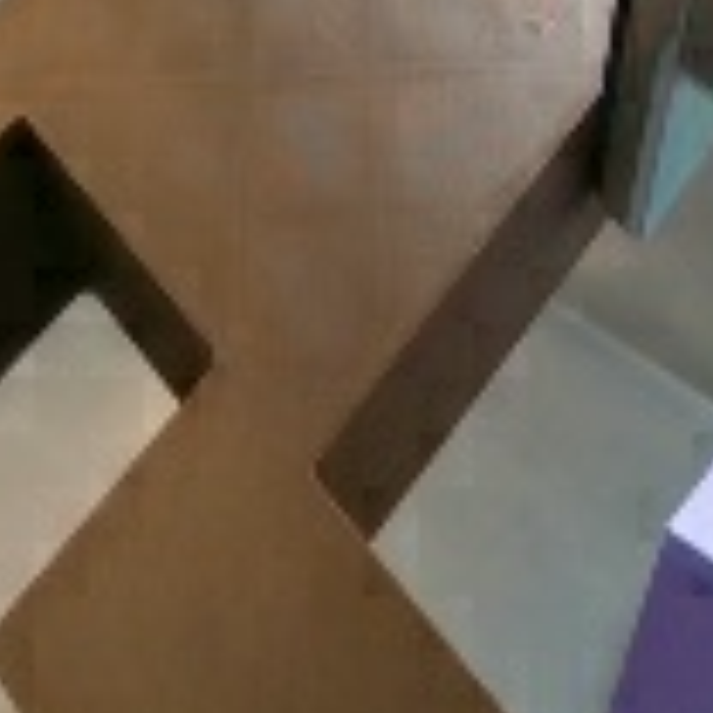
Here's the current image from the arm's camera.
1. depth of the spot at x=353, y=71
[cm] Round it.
Roughly 12 cm
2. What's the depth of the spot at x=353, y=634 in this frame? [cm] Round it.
Roughly 10 cm
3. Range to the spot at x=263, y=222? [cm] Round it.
Roughly 12 cm
